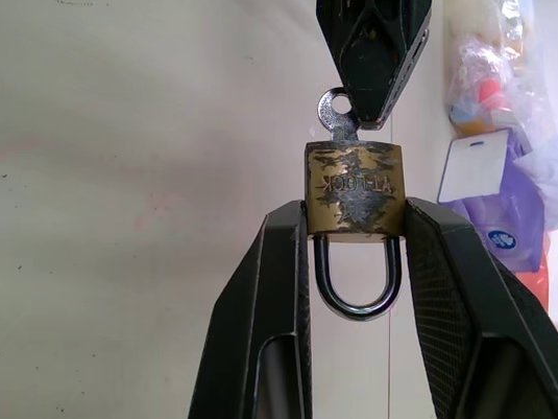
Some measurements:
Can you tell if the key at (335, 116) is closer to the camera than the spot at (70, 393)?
yes
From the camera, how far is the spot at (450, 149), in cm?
approx. 40.4 cm
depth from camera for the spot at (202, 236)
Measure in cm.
approx. 18.2 cm
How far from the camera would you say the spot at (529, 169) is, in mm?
approx. 358 mm
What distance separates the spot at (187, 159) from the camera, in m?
approx. 0.182 m
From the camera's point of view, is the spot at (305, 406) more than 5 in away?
no
